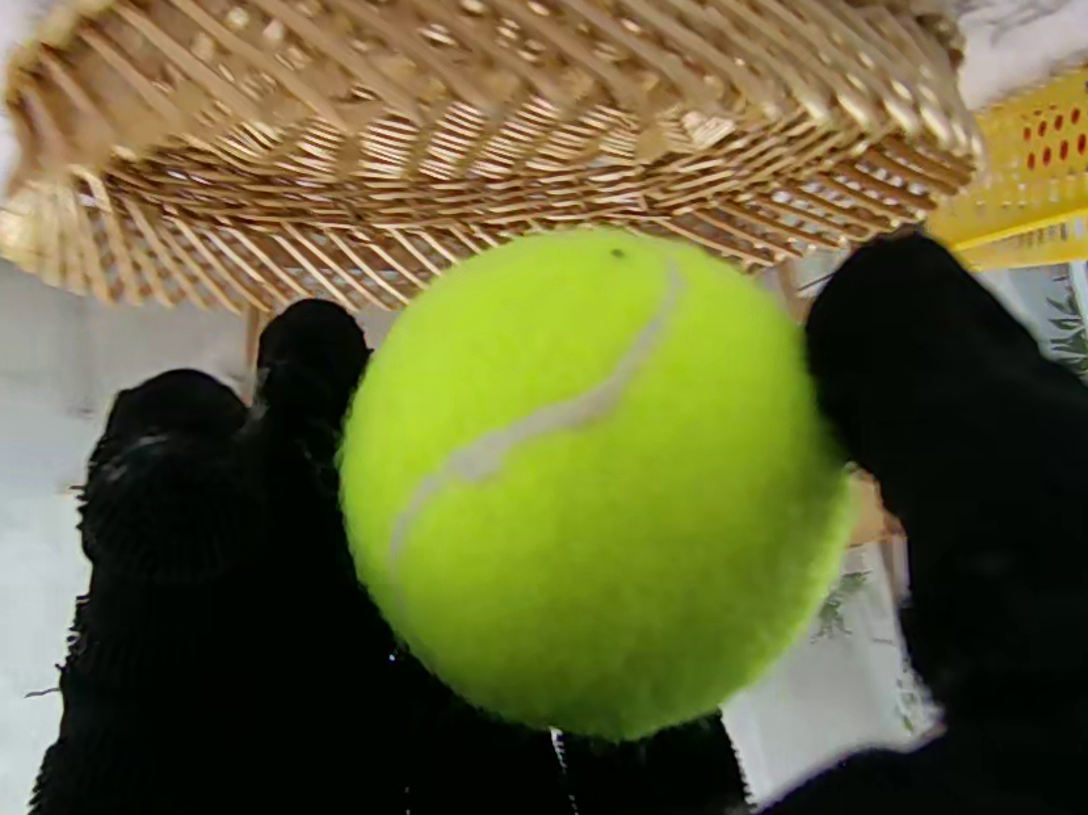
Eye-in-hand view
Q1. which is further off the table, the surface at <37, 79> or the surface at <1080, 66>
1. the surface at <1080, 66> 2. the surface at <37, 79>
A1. 2

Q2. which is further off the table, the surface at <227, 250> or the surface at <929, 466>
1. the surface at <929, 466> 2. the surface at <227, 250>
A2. 1

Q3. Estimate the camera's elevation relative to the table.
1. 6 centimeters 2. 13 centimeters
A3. 2

